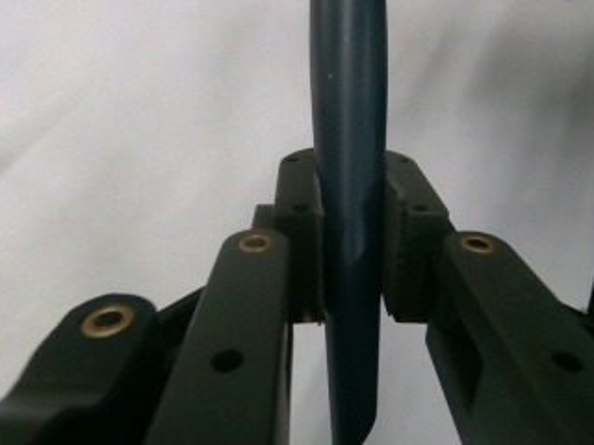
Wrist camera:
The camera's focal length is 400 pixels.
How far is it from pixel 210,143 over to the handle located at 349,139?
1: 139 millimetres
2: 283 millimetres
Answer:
1
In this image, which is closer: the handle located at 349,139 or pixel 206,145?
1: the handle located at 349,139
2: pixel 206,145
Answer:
1
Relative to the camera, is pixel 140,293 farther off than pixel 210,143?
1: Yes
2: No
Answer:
2
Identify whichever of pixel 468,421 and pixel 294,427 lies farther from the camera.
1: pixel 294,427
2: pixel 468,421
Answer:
1
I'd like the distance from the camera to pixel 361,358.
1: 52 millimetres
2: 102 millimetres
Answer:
2
